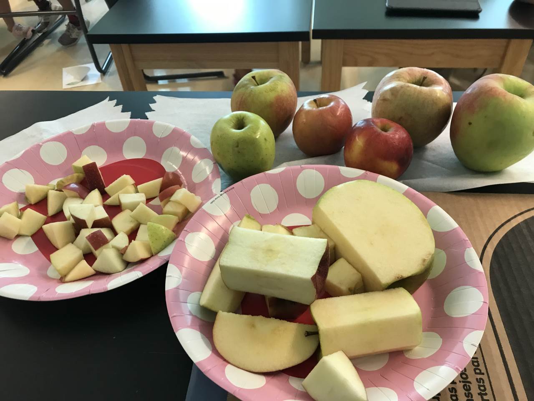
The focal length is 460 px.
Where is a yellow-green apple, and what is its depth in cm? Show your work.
Pixel: (415, 102)
Edge pixels: (379, 83), (448, 121)
Apparent size = sqrt((448 - 379)^2 + (121 - 83)^2) = 79 px
True size ≈ 7.9 cm
Distance = focal length * true size / apparent size = 460 * 7.9 / 79 = 46.0 cm
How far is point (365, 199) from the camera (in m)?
0.366
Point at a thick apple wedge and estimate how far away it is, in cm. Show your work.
Pixel: (377, 234)
Edge pixels: (326, 191), (426, 276)
Apparent size = sqrt((426 - 326)^2 + (276 - 191)^2) = 131 px
True size ≈ 9.8 cm
Distance = focal length * true size / apparent size = 460 * 9.8 / 131 = 34.4 cm
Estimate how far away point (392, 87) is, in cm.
46.6
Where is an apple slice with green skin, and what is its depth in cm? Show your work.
Pixel: (262, 342)
Edge pixels: (213, 336), (316, 347)
Apparent size = sqrt((316 - 213)^2 + (347 - 336)^2) = 104 px
True size ≈ 7.0 cm
Distance = focal length * true size / apparent size = 460 * 7.0 / 104 = 31.0 cm
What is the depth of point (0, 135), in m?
0.561
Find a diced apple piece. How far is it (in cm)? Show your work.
Pixel: (368, 322)
Edge pixels: (317, 326), (421, 319)
Apparent size = sqrt((421 - 317)^2 + (326 - 319)^2) = 104 px
True size ≈ 6.9 cm
Distance = focal length * true size / apparent size = 460 * 6.9 / 104 = 30.5 cm
